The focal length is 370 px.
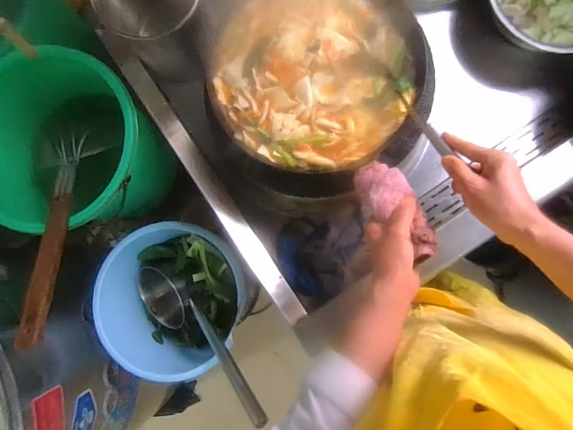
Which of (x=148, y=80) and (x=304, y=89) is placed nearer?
(x=304, y=89)

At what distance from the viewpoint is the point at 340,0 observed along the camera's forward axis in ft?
2.005

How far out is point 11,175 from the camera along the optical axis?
0.826 meters

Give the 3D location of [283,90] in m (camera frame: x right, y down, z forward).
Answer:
(-0.004, -0.209, 0.612)

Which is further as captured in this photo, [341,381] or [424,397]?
[341,381]

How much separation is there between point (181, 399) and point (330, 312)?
1.087 m

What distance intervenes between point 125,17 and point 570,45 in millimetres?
818

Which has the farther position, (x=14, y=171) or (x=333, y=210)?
(x=14, y=171)

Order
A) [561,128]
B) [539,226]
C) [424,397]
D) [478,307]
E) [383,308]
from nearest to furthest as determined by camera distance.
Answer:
[424,397]
[539,226]
[383,308]
[478,307]
[561,128]

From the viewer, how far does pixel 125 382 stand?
2.904 feet

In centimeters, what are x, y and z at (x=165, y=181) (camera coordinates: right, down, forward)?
(-33.8, -9.3, 104.2)

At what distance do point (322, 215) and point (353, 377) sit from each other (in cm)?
34.5

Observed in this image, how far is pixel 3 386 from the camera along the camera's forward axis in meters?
0.590

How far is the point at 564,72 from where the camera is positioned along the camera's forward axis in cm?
64.7

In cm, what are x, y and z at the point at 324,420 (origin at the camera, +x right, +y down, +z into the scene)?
(4.1, 21.8, 38.7)

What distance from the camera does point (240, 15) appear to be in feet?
2.051

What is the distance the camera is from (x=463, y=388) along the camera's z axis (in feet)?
0.855

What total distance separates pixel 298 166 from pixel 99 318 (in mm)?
521

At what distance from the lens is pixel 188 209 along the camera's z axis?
44.63 inches

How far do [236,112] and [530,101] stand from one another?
0.555 meters

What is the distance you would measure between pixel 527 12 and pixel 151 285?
96.3 centimetres

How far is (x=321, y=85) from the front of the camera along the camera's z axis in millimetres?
601

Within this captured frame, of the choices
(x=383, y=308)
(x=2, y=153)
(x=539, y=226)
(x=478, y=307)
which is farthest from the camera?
(x=2, y=153)
